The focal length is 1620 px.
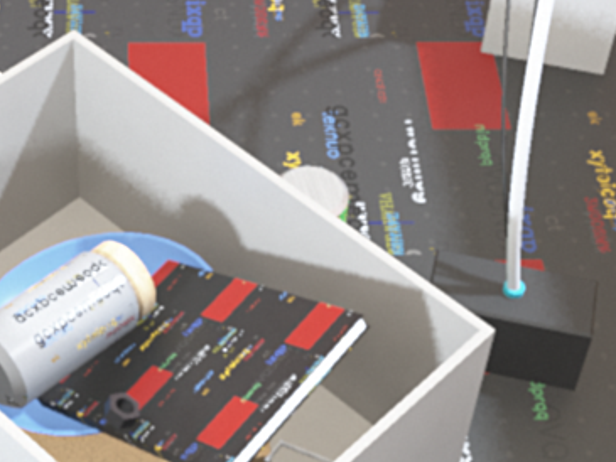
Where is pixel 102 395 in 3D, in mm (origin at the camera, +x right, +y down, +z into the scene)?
(-132, 105, 1038)

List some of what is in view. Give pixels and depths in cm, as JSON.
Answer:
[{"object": "book", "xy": [210, 370], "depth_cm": 100.8}, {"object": "jar", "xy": [58, 324], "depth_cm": 101.3}, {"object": "nut", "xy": [124, 405], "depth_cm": 100.2}]

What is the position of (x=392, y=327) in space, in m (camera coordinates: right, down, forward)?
(0.055, 0.063, 1.067)

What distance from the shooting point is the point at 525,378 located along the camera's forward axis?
3.894ft

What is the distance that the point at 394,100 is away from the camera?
1.38m

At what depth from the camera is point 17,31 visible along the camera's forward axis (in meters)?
1.40

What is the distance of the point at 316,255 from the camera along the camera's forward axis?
1.08 metres

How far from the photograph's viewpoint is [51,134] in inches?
47.02

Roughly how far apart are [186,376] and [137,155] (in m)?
0.22

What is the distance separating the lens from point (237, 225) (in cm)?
113.2

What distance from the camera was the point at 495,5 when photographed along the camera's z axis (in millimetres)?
1385

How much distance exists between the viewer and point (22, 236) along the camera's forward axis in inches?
48.86
